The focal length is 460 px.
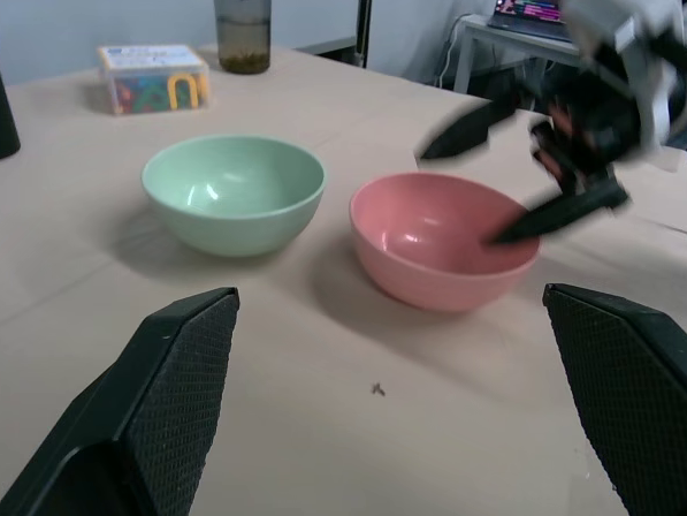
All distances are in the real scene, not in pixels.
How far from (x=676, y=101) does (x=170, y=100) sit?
0.53m

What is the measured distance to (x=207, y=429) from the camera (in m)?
0.08

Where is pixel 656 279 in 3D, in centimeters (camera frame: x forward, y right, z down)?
(36.0, 25.3, 1.7)

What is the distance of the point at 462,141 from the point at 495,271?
3.67 inches

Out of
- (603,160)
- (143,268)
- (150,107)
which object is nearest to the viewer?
(603,160)

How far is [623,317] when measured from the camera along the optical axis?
7.4 cm

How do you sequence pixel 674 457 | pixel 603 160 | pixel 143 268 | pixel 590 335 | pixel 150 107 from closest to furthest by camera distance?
1. pixel 674 457
2. pixel 590 335
3. pixel 603 160
4. pixel 143 268
5. pixel 150 107

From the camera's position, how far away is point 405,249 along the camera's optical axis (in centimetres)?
35.8

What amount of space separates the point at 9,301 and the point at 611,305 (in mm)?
338

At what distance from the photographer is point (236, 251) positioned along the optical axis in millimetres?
315

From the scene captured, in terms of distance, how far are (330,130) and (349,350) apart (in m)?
0.35

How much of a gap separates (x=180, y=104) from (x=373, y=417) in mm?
487

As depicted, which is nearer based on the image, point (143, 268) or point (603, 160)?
point (603, 160)

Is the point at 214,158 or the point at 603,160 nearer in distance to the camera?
the point at 603,160

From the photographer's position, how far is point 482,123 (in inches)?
11.78

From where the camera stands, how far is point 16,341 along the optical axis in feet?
0.87

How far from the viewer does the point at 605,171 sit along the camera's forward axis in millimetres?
258

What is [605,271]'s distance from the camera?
1.187ft

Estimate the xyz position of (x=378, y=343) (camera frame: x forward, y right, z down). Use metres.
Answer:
(0.284, 0.021, 0.054)

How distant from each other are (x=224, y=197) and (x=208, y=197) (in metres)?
0.01

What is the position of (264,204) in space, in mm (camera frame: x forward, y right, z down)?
(387, -67, -45)

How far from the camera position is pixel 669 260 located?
38.3cm

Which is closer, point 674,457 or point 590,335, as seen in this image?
point 674,457
